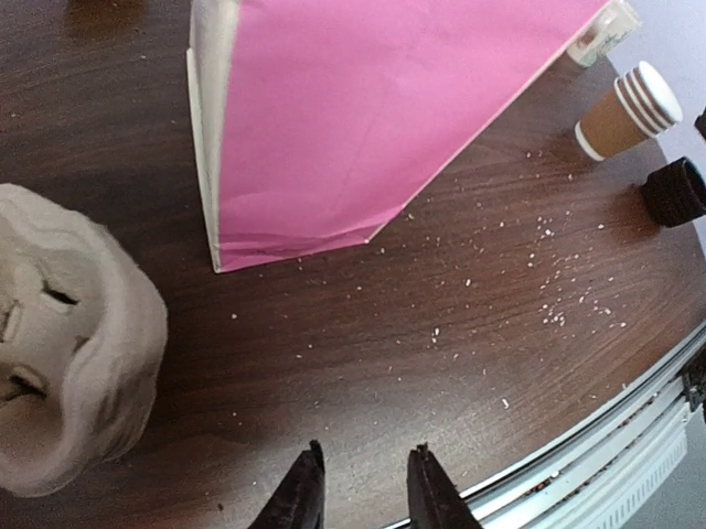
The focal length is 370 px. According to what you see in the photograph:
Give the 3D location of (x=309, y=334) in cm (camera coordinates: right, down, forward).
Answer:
(-3.5, 3.8, 23.6)

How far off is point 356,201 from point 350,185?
0.02m

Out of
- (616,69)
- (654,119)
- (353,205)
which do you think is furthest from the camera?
(616,69)

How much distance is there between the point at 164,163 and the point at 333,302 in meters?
0.16

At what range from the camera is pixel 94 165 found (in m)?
0.21

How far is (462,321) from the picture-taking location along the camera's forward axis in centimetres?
27.5

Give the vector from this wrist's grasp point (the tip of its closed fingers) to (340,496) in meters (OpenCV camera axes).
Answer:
(-0.016, 0.091, 0.118)

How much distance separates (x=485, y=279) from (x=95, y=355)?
0.893 feet

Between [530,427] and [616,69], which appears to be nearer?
[530,427]

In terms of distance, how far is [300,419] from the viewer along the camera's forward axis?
21.9 cm

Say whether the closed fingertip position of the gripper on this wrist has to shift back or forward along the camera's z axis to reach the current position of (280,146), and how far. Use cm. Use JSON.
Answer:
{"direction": "forward", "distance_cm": 2.0}

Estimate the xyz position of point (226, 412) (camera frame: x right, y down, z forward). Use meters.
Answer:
(-0.083, 0.084, 0.205)

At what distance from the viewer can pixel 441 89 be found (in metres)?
0.11

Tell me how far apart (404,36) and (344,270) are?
0.18 metres

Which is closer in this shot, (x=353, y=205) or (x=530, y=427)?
(x=353, y=205)

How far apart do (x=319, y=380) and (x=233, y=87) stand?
0.19m

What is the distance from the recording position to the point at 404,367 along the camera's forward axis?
0.25 meters

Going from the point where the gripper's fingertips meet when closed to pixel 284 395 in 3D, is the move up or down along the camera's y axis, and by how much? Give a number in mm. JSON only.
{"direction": "down", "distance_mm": 23}

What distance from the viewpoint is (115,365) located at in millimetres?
107

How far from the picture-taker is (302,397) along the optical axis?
0.731 ft

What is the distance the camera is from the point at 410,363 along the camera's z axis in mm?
252

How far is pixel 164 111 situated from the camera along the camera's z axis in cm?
24.4

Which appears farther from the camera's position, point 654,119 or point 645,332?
point 645,332

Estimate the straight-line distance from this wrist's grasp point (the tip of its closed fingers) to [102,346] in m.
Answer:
0.09

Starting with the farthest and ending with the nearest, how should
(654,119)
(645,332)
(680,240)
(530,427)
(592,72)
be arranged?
(592,72), (680,240), (645,332), (654,119), (530,427)

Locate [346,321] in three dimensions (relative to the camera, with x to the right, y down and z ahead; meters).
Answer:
(-0.011, 0.031, 0.246)
